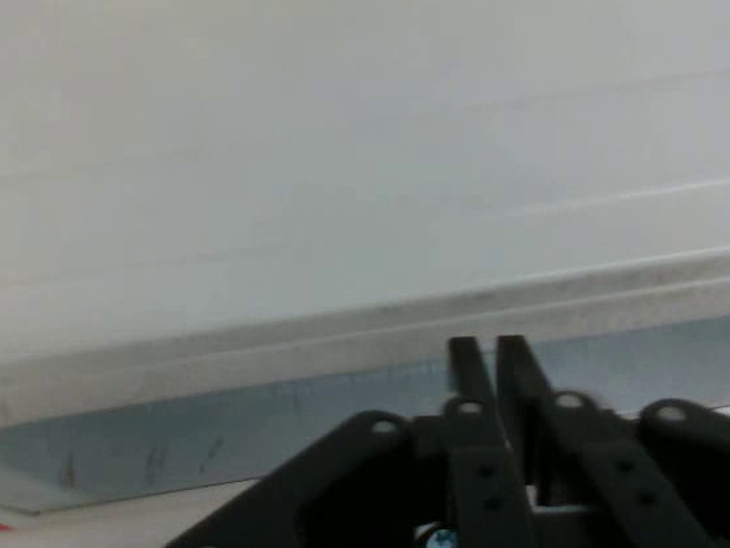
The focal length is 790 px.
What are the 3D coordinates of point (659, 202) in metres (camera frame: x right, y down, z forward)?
(0.080, -0.019, 0.218)

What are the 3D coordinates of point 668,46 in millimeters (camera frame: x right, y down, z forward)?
(87, -65, 232)

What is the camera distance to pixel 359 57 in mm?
234

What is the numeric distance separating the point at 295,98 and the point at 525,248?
3.08 inches

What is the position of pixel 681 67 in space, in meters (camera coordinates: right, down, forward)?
(0.090, -0.058, 0.230)

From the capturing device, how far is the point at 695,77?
22.9 centimetres

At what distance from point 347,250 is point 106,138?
0.077 meters

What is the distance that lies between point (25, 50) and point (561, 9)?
15.6 centimetres

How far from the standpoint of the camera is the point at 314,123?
228 millimetres

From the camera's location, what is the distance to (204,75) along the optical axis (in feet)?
0.763

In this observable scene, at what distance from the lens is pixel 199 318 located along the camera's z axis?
0.696ft

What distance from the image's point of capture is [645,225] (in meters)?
0.217

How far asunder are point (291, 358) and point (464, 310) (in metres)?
0.051

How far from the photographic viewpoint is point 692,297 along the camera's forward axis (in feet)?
0.747

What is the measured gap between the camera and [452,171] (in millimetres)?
223

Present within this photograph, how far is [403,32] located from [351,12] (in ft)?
0.054

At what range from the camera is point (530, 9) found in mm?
237
